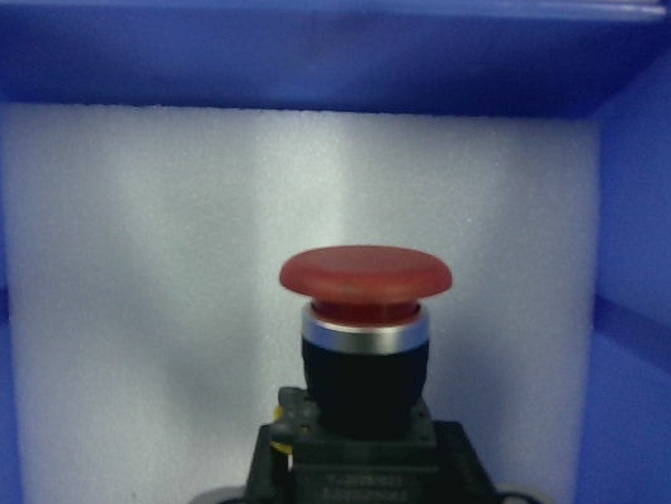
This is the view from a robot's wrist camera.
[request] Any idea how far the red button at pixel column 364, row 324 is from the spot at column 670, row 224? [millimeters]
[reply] 82
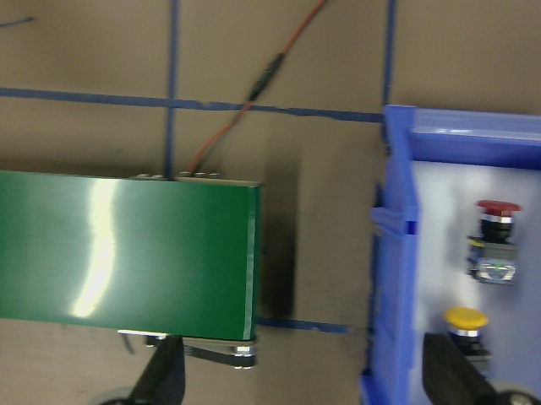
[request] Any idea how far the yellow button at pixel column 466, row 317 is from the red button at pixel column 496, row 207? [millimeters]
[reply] 113
